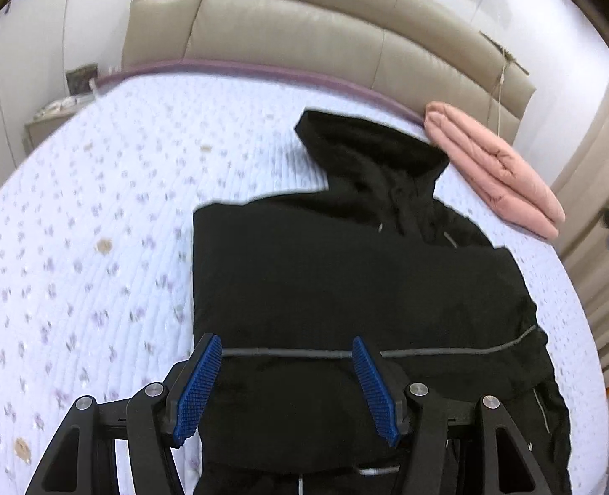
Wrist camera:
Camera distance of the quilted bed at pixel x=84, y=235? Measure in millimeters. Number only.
193

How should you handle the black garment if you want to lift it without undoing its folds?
Support it from underneath and keep it level so the folded layers stay together.

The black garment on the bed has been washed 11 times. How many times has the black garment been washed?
The black garment has been washed 11 times.

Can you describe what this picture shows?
A folded black garment lies on a bed with a white, purple-patterned cover, with a folded pink item near the padded headboard and two blue-padded gripper fingers in the foreground.

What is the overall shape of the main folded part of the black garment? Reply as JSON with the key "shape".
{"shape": "roughly rectangular"}

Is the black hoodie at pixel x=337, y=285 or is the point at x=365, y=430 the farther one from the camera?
black hoodie at pixel x=337, y=285

